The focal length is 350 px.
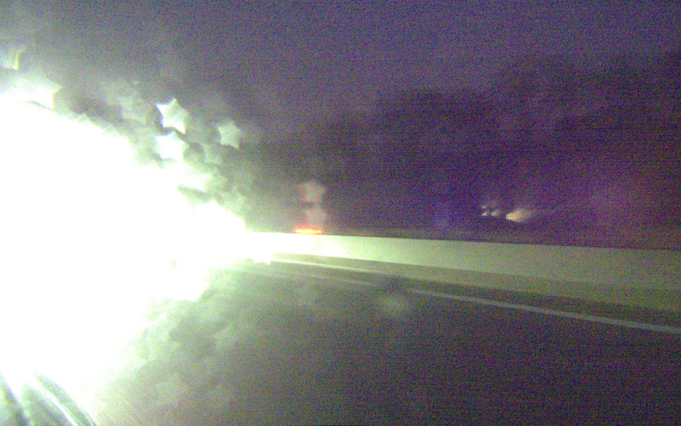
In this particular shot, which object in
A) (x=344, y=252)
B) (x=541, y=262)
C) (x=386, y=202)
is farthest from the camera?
(x=386, y=202)

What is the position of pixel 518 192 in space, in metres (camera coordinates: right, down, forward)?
(17.16, -1.72, 33.06)

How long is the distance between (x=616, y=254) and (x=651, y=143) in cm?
3178

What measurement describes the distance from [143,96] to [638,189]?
37106 mm

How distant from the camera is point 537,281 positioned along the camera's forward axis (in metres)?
6.60

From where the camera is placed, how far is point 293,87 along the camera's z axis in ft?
4.25

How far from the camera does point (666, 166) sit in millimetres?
25366

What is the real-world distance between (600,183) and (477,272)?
3188 centimetres

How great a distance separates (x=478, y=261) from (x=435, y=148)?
4298cm

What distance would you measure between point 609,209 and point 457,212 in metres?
11.3

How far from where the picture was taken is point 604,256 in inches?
237

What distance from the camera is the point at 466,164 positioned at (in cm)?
4724

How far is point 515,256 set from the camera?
6.96m

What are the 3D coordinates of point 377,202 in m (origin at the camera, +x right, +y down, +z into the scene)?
(5.64, -1.20, 47.63)

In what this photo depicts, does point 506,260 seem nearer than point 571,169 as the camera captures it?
Yes

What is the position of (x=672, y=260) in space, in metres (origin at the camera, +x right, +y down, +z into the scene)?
(5.22, 0.73, 5.48)

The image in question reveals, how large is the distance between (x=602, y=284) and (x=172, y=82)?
7082 mm

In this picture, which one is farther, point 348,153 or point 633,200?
point 348,153

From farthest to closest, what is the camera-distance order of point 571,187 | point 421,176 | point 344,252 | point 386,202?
point 386,202 > point 421,176 > point 571,187 > point 344,252

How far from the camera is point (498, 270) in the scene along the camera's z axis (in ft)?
23.3

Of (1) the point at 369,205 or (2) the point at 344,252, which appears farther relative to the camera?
(1) the point at 369,205

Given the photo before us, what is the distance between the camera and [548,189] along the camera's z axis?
30.7 metres

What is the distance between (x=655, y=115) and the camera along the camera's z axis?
1044 inches
